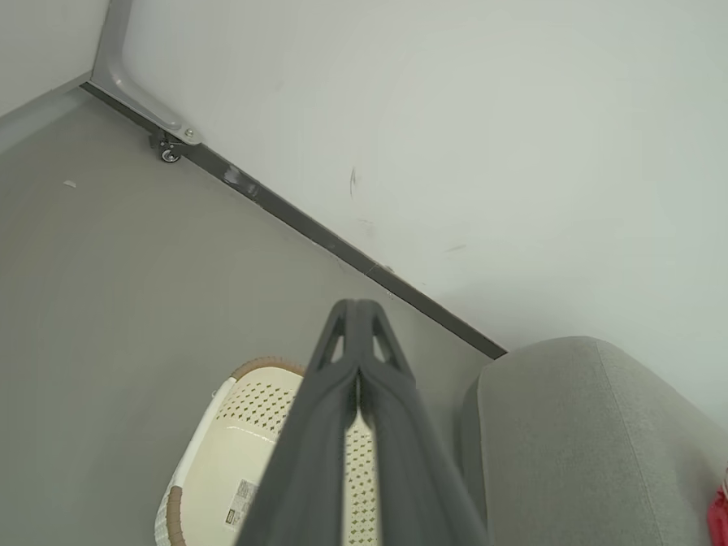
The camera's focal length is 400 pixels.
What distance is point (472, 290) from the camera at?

0.960 m

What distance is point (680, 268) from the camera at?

0.818 m

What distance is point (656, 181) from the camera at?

0.709 m

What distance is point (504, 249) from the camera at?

0.867 m

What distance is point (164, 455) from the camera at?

0.507 m

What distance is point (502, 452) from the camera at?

0.650 m

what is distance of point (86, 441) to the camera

0.469 m

